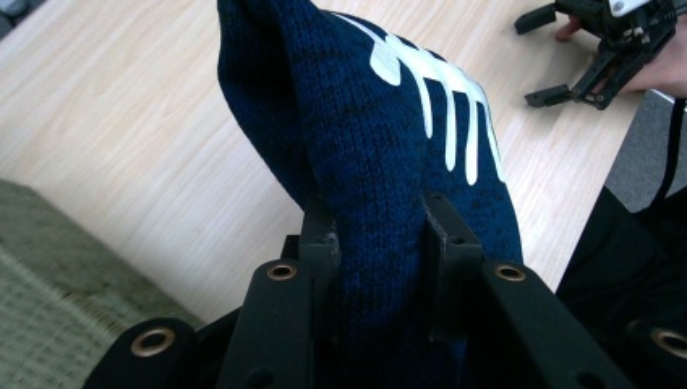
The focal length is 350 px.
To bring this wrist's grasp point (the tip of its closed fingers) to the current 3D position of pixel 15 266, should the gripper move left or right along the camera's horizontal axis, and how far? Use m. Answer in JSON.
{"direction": "left", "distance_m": 0.194}

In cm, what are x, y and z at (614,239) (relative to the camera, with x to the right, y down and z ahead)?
(35.2, 5.7, 45.2)

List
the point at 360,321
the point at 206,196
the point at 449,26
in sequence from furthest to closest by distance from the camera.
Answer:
the point at 449,26 → the point at 206,196 → the point at 360,321

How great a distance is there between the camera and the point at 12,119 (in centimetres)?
33.8

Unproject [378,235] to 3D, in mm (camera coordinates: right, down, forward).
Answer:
(8, 9, 81)

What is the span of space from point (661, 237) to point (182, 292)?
613mm

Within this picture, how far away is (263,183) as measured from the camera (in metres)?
0.344

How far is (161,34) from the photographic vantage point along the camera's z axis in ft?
1.222

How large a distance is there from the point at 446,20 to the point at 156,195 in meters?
0.371

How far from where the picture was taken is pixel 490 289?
0.067 m

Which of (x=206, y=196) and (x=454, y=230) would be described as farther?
(x=206, y=196)

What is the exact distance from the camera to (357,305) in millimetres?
80

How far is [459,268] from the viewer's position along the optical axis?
0.076m

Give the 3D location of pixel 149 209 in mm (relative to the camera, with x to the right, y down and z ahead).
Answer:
(-182, 14, 329)

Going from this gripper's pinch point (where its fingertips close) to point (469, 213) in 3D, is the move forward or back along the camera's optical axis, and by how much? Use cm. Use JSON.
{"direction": "forward", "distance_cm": 2.9}

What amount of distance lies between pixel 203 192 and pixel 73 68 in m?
0.189

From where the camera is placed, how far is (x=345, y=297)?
80 millimetres

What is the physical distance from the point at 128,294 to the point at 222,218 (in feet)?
0.335

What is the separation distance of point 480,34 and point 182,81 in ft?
1.111

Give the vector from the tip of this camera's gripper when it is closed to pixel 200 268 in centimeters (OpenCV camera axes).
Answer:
(-14.1, 6.0, 20.8)

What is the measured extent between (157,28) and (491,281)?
1.405 ft

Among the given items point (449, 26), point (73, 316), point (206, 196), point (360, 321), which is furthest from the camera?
point (449, 26)

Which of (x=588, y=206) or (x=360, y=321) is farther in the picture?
(x=588, y=206)

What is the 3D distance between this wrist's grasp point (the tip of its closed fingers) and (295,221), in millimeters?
233

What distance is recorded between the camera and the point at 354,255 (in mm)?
80

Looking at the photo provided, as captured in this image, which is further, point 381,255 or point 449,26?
point 449,26

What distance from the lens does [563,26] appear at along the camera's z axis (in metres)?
0.409
